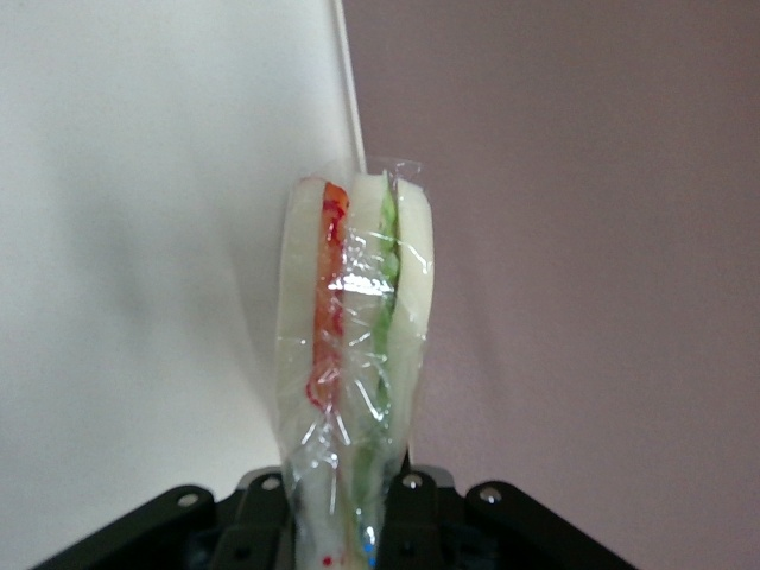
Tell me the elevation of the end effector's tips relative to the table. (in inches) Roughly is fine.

4 inches

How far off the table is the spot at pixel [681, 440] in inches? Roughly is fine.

0 inches

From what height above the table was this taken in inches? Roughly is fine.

10 inches

